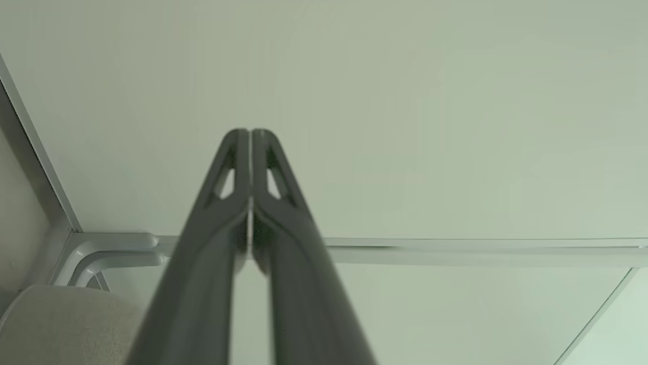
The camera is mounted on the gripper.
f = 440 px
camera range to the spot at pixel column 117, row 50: 57.2 cm.
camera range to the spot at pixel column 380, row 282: 95.4 cm.
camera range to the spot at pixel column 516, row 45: 60.4 cm.
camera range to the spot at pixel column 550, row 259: 89.3 cm.
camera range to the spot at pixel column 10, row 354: 53.8 cm.
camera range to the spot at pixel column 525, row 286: 96.6 cm.
